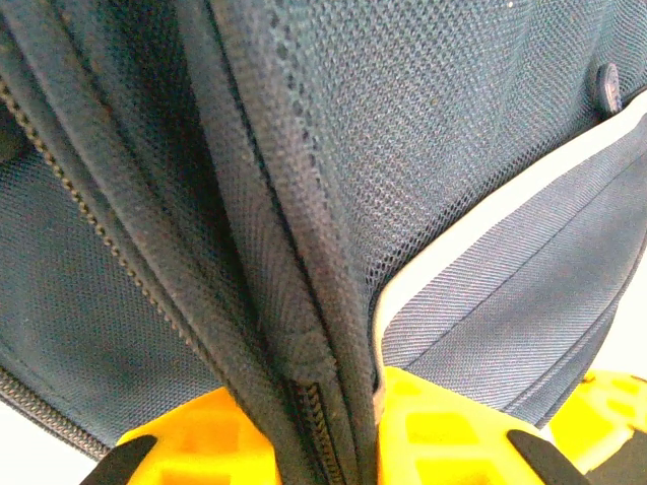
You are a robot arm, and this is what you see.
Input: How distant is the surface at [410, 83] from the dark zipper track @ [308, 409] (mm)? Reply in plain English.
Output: Around 64 millimeters, point to point.
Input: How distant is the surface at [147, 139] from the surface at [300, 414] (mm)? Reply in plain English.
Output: Around 49 millimeters, point to point.
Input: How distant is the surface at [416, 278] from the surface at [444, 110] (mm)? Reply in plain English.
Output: Around 38 millimeters, point to point.
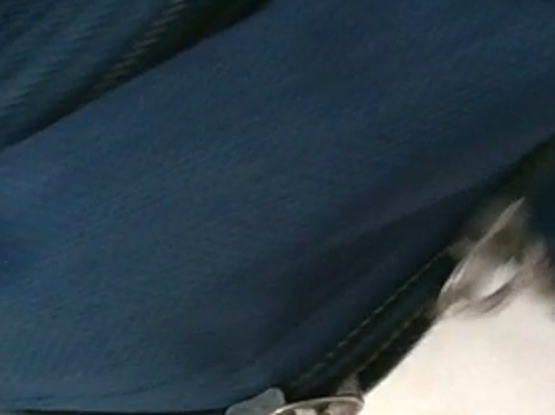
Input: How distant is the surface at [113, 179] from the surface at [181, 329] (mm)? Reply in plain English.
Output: Around 18 millimeters, point to point.
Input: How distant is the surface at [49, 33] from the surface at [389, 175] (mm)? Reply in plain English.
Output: Around 41 millimeters, point to point.
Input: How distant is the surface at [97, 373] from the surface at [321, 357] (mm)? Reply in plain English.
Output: Around 30 millimeters, point to point.
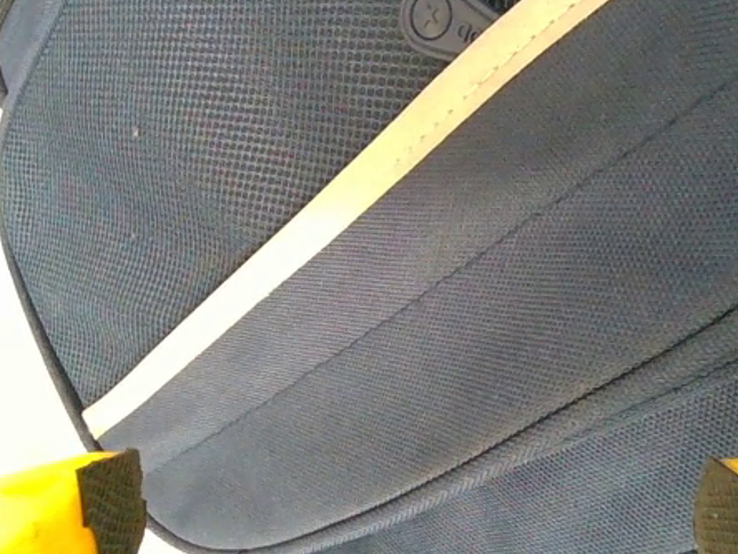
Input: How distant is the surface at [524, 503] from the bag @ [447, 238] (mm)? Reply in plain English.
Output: Around 57 millimeters, point to point.
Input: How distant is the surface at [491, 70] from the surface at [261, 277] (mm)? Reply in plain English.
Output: Around 72 millimeters, point to point.
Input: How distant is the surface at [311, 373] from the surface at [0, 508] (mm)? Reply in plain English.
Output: Around 78 millimeters, point to point.
